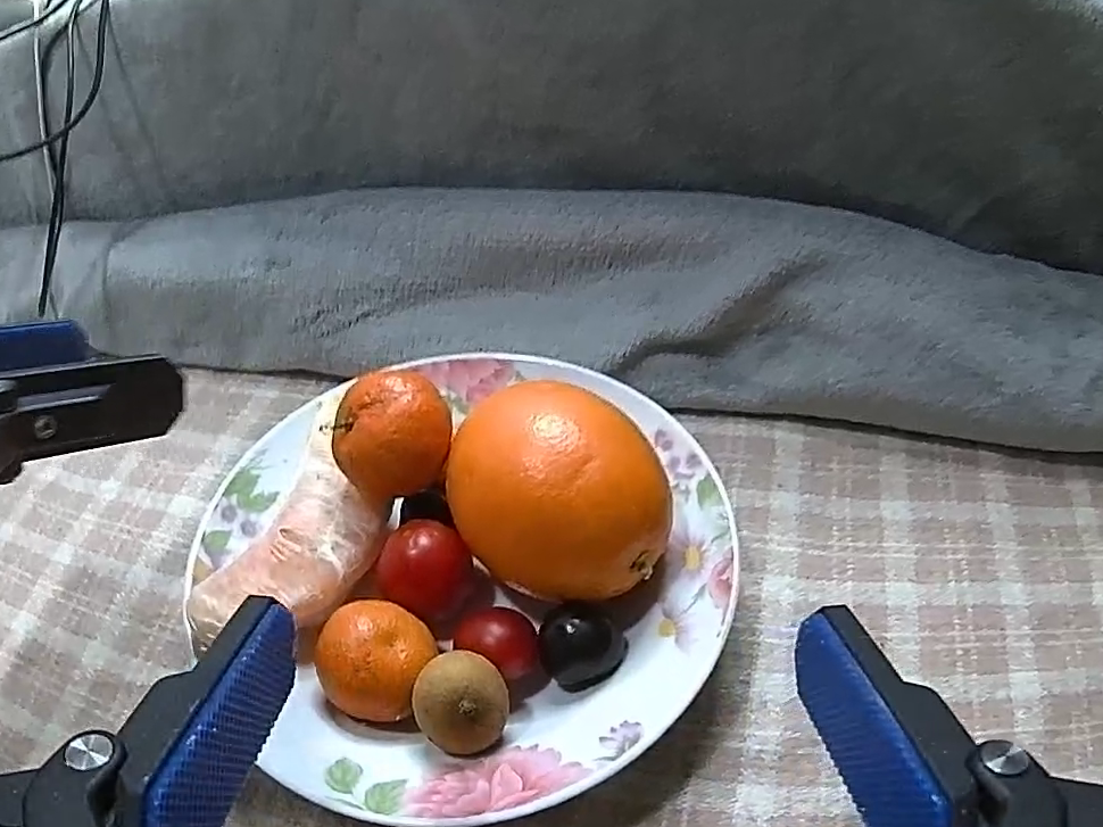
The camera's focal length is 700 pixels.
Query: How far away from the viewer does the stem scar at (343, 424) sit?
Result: Approximately 21.5cm.
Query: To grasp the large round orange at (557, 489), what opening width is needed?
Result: Approximately 6.7cm.
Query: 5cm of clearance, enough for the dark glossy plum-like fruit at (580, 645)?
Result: Yes.
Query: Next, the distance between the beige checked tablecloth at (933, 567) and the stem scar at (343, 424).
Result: Approximately 21.5cm.
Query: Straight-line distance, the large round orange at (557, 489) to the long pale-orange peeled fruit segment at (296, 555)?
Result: Approximately 8.8cm.
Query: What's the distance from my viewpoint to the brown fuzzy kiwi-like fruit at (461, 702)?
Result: Approximately 16.9cm.
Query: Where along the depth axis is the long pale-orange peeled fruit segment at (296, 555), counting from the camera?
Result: Approximately 21.1cm.
